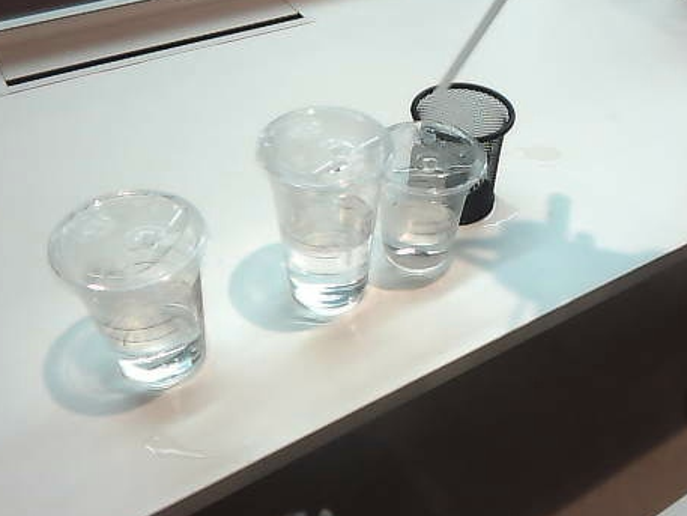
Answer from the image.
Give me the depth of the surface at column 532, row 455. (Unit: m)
Estimated at 1.27 meters.
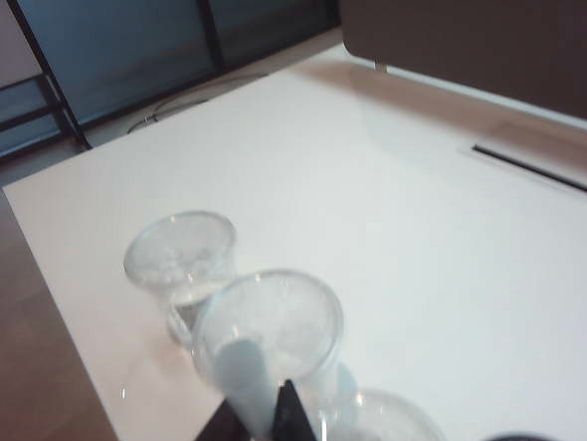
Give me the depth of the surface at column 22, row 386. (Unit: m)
Estimated at 1.33 meters.
